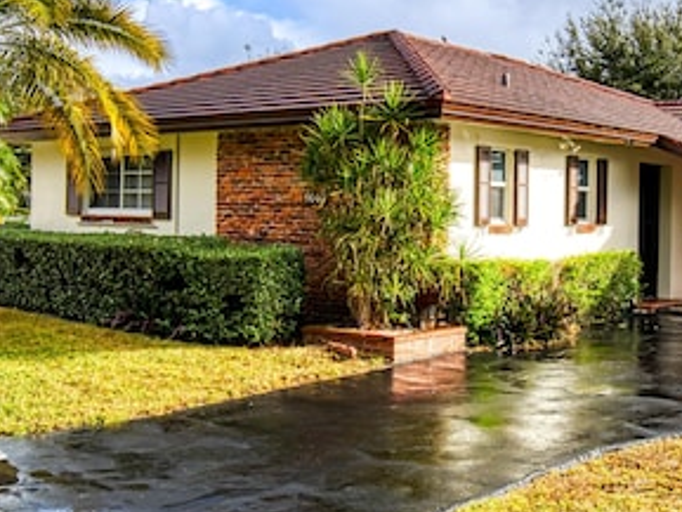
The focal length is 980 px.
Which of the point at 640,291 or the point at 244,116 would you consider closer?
the point at 244,116

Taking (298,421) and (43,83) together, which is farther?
(43,83)

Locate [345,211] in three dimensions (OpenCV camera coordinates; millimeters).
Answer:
(73, -564, 12299)

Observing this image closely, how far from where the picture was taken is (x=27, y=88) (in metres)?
13.1

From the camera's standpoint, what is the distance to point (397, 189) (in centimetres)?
1206

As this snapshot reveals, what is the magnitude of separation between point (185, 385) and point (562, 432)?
3.92 meters

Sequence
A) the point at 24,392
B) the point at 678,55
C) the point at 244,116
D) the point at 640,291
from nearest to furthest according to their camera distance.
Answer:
1. the point at 24,392
2. the point at 244,116
3. the point at 640,291
4. the point at 678,55

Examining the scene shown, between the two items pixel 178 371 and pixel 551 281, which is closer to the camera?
pixel 178 371

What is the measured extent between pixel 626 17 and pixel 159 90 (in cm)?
2419

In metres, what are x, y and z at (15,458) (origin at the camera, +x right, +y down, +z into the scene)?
(-2.35, 1.47, 7.55)

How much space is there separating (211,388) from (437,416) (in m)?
2.45

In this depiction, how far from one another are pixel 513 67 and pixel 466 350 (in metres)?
8.21

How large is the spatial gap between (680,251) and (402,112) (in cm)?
908

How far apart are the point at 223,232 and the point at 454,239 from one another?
389 cm

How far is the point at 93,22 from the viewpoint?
40.5 feet

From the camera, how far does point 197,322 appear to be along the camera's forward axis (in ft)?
41.6

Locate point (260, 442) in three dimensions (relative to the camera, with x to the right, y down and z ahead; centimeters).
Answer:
(-61, 146, 791)

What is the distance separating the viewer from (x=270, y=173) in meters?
14.7

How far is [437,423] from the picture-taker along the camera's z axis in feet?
27.8

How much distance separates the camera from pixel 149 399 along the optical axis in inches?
372

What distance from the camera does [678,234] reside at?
19.0m

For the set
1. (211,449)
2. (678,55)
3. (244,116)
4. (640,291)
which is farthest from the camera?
(678,55)

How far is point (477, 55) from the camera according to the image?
18.9m
